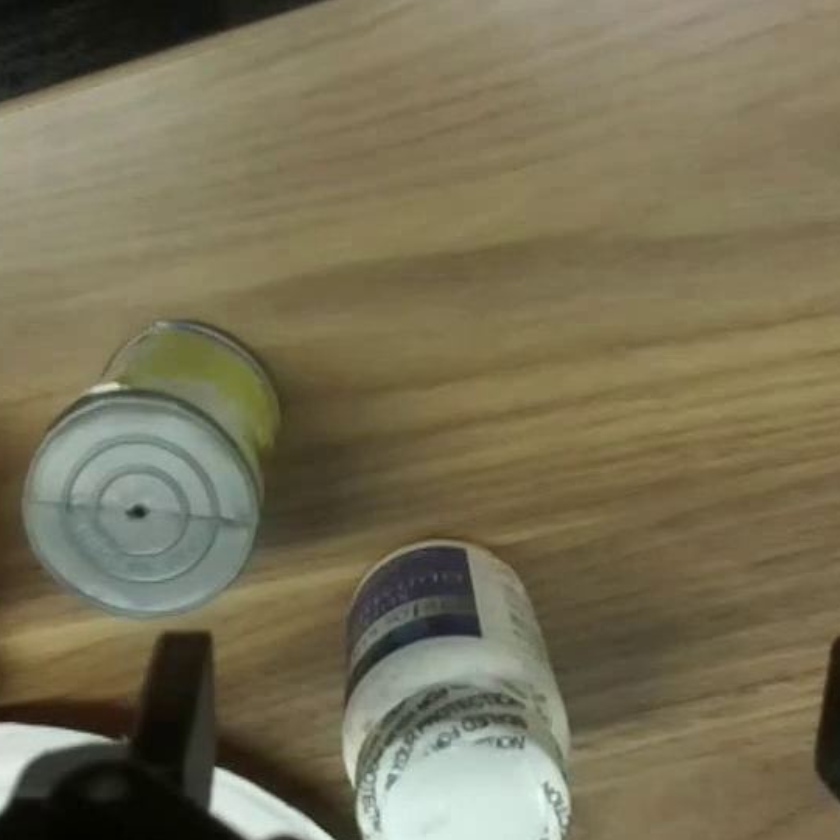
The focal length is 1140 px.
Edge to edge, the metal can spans 4.2 centimetres.
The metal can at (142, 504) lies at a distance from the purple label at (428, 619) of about 6.6 centimetres.
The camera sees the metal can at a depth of 21.5 centimetres.
